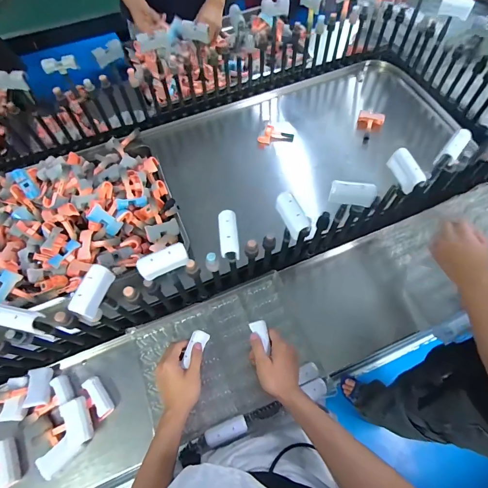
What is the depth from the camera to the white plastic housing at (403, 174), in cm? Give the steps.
Opposite edges: (393, 153), (416, 186)
Actual span parallel to the image plane: about 7.4 cm
Apparent span = sqrt((416 - 393)^2 + (186 - 153)^2) = 40 px
Focal length: about 320 px
Distance from the camera = focal length * actual span / apparent span = 320 * 7.4 / 40 = 59.2 cm
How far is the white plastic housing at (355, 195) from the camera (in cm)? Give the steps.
Opposite edges: (329, 191), (376, 196)
Actual span parallel to the image plane: about 8.1 cm
Apparent span = sqrt((376 - 329)^2 + (196 - 191)^2) = 47 px
Distance from the camera = focal length * actual span / apparent span = 320 * 8.1 / 47 = 55.1 cm
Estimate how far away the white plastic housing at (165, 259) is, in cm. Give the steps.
Opposite edges: (138, 272), (186, 251)
Actual span parallel to the image plane: about 8.2 cm
Apparent span = sqrt((186 - 138)^2 + (272 - 251)^2) = 52 px
Distance from the camera = focal length * actual span / apparent span = 320 * 8.2 / 52 = 50.5 cm
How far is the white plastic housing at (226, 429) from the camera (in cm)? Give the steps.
Opposite edges: (205, 441), (246, 422)
Actual span parallel to the image plane: about 8.1 cm
Apparent span = sqrt((246 - 205)^2 + (441 - 422)^2) = 45 px
Distance from the camera = focal length * actual span / apparent span = 320 * 8.1 / 45 = 57.6 cm
